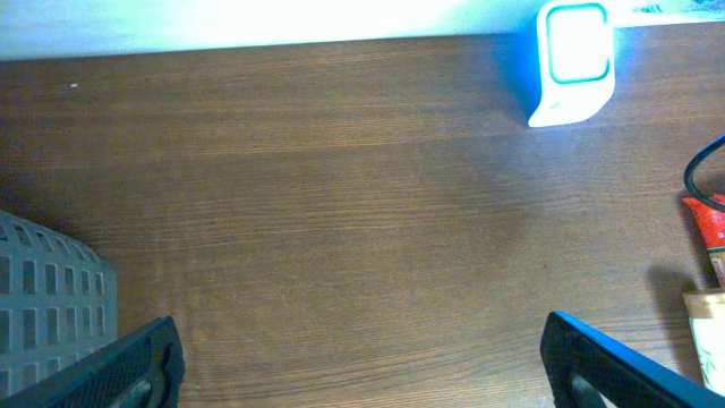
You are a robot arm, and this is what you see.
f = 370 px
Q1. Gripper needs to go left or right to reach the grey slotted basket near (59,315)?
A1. left

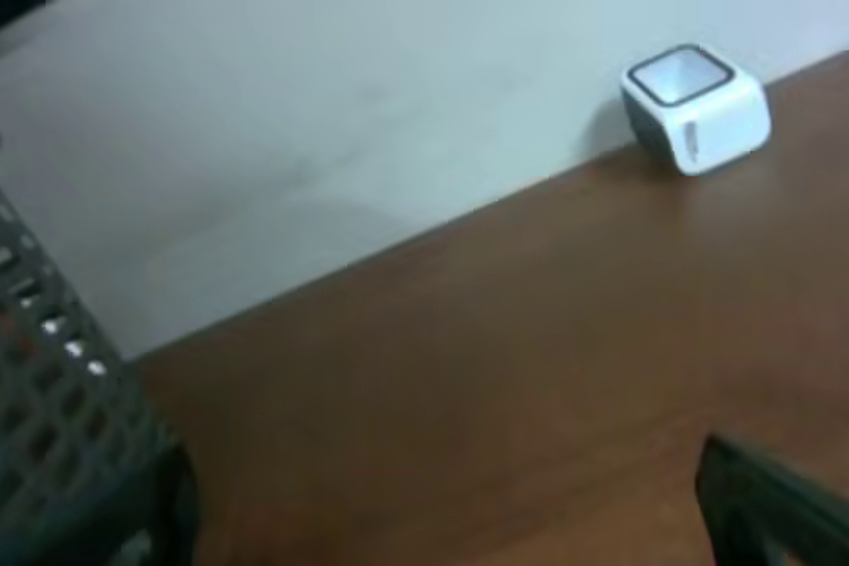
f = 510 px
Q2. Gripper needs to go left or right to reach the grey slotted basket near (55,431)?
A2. left

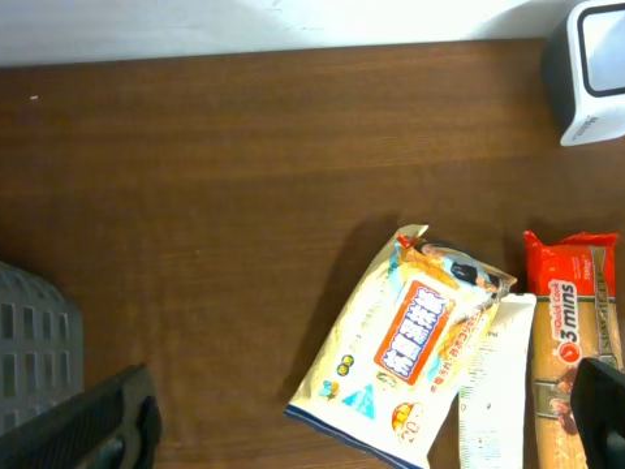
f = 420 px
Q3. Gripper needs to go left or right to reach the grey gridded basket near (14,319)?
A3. left

